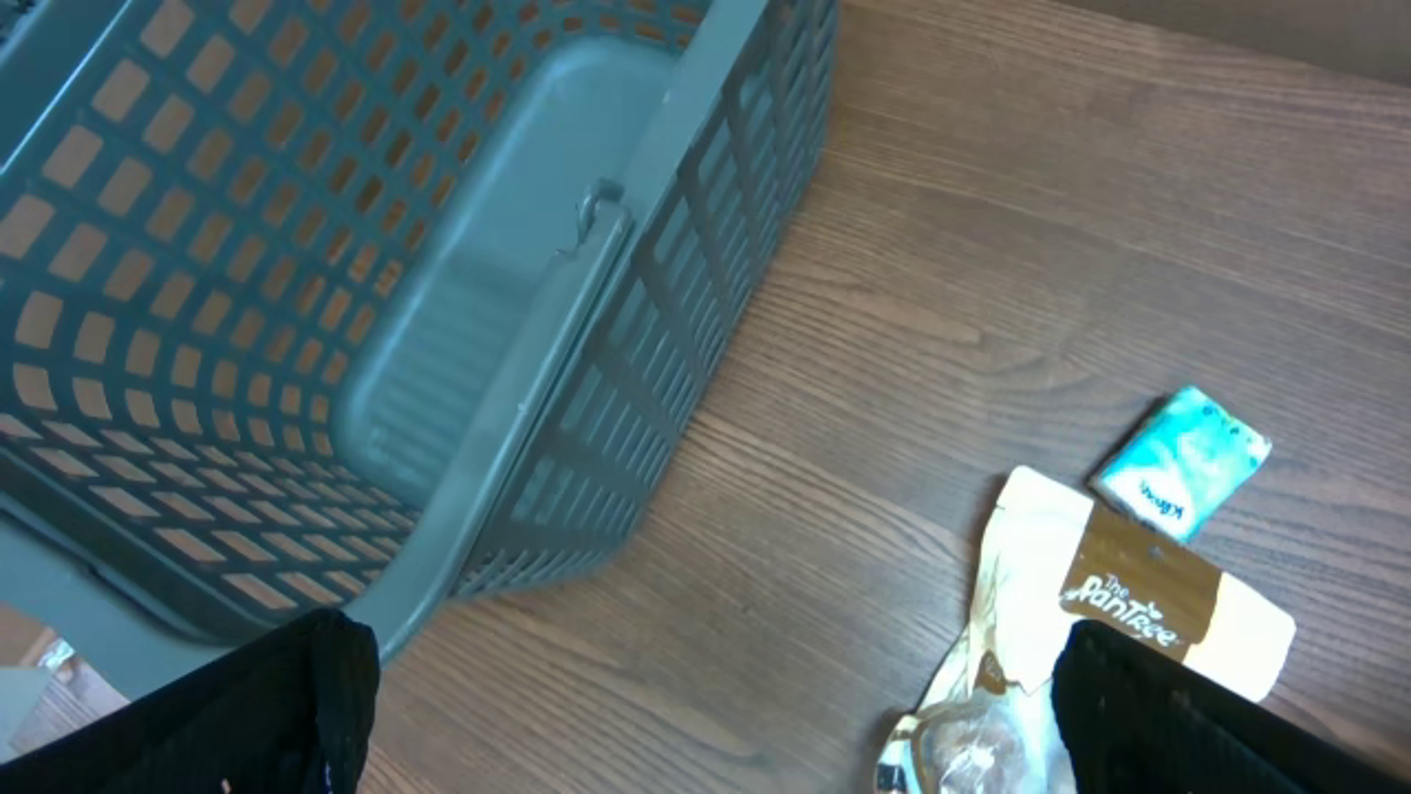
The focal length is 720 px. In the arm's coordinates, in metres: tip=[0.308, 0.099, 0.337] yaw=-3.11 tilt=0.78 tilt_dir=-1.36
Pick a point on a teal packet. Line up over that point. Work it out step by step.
Teal packet: at (1193, 453)
Where the gripper would land: (802, 633)
Offset right in the image ≈ 0.211 m
Offset up in the image ≈ 0.092 m
Image right, in the arm's axes = (cos(yaw), sin(yaw)) = (cos(-3.11), sin(-3.11)) = (-1.000, -0.032)
Image up, in the arm's axes = (-sin(yaw), cos(yaw)) = (0.032, -1.000)
Move = offset right × image right + offset up × image up = 0.211 × (-1.000, -0.032) + 0.092 × (0.032, -1.000) = (-0.208, -0.099) m
Target = tip + move = (0.308, 0.099) + (-0.208, -0.099) = (0.100, 0.000) m
Distance to move = √((-0.208)² + (-0.099)²) = 0.230 m
Lined up to begin with (within 0.02 m)? 0.230 ≥ 0.02, so no
